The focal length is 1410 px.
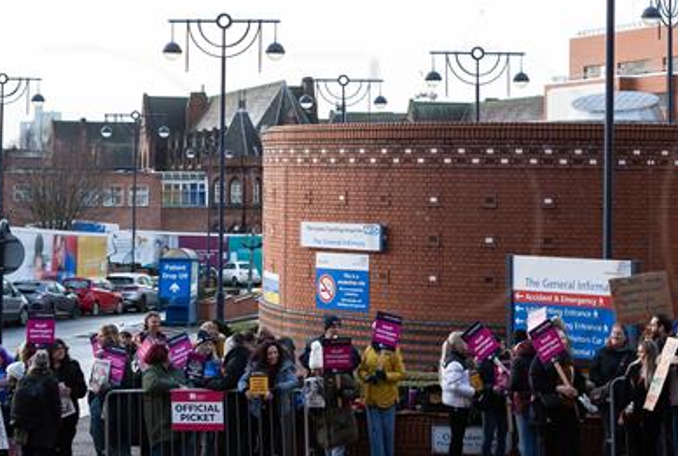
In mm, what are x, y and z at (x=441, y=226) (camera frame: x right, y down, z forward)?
(1605, -26, 22070)

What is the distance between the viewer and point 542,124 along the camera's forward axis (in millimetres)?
21438

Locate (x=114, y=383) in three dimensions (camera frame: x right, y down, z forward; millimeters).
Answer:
(-2347, 1626, 15151)

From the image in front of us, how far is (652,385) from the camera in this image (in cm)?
1307

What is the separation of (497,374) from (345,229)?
885 cm

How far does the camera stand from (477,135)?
21.8m

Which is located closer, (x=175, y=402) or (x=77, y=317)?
(x=175, y=402)

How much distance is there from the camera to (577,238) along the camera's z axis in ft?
70.7

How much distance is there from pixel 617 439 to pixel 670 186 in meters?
7.98

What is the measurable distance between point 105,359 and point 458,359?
3.70 metres

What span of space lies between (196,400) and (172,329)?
28339mm

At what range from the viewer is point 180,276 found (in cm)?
4433

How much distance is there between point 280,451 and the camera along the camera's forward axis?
14.2 m

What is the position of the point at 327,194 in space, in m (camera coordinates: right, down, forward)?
(-0.18, -0.55, 23.44)

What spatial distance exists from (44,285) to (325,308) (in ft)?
86.1

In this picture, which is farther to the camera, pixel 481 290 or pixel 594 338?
pixel 481 290

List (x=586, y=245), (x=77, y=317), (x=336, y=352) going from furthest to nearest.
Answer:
(x=77, y=317) → (x=586, y=245) → (x=336, y=352)

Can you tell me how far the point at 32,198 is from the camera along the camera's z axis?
264 ft

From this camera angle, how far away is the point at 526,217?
21.6m

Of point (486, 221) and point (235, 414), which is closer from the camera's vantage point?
point (235, 414)

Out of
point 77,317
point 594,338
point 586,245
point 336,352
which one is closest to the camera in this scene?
point 336,352

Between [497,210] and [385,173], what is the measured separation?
1.98 m

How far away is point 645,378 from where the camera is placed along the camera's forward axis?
43.4ft
